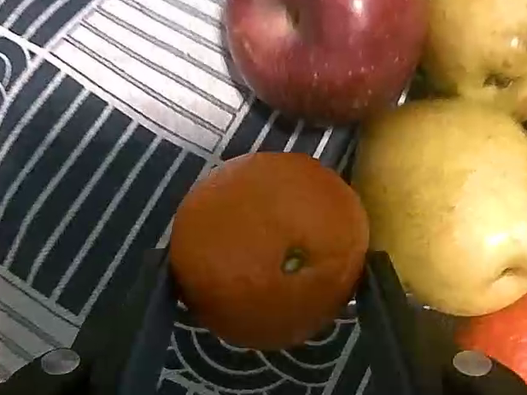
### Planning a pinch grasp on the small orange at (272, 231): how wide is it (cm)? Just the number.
4.1

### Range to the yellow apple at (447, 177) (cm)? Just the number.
13.4

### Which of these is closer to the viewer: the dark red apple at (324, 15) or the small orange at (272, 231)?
small orange

